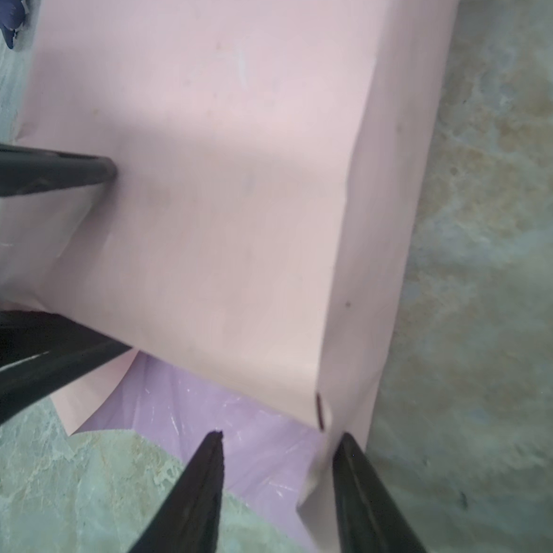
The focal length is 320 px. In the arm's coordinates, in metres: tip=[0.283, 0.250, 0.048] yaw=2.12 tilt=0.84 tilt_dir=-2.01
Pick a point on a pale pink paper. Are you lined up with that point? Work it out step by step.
Pale pink paper: pixel (256, 100)
Going straight down, the gripper lands at: (322, 423)
Error right in the image: about 0.021 m, ignoring height (the point only appears left of the landing spot because of the viewpoint)
Error up in the image: about 0.074 m
Image right, in the arm's axes = (cos(yaw), sin(yaw)) = (cos(2.12), sin(2.12)) = (-0.522, 0.853)
Image up, in the arm's axes = (-sin(yaw), cos(yaw)) = (-0.853, -0.522)
Move = error right * image right + error up * image up = 0.021 * (-0.522, 0.853) + 0.074 * (-0.853, -0.522) = (-0.074, -0.021) m
Target = tip + move = (0.283, 0.250) + (-0.074, -0.021) = (0.209, 0.229) m
Distance to move = sqrt((-0.074)^2 + (-0.021)^2) = 0.077 m
Lined up (within 0.02 m)? 0.077 >= 0.02, so no
